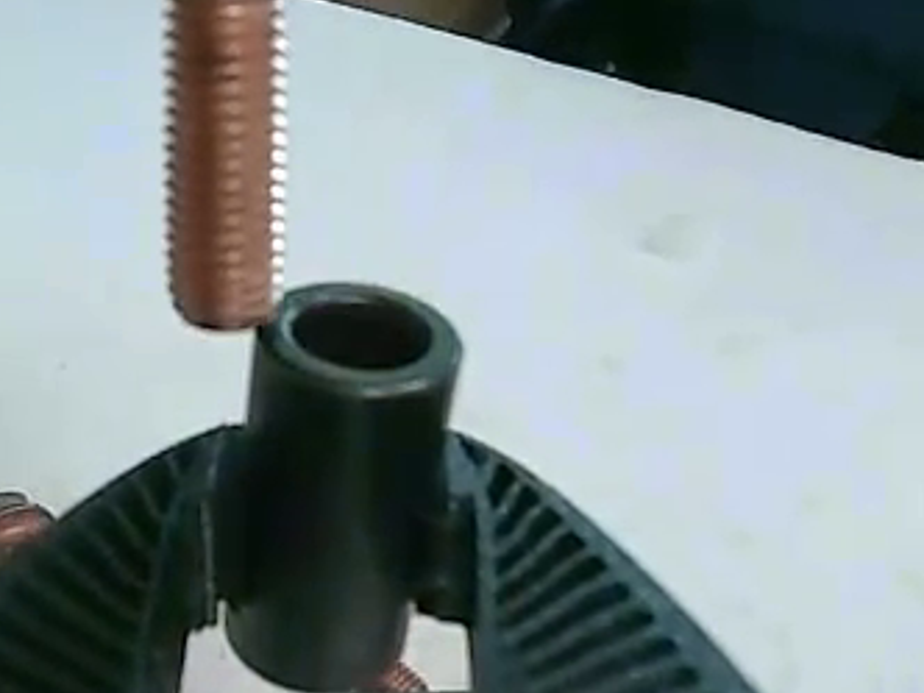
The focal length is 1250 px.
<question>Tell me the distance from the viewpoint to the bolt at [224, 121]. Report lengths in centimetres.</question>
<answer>Approx. 9.8 centimetres.</answer>
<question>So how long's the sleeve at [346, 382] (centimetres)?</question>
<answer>Approx. 4.2 centimetres.</answer>
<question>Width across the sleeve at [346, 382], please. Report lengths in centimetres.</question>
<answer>Approx. 2.0 centimetres.</answer>
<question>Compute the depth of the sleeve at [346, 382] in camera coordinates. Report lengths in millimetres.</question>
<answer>Approx. 114 millimetres.</answer>
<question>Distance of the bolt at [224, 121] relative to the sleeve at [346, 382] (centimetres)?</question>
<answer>Approx. 2.9 centimetres.</answer>
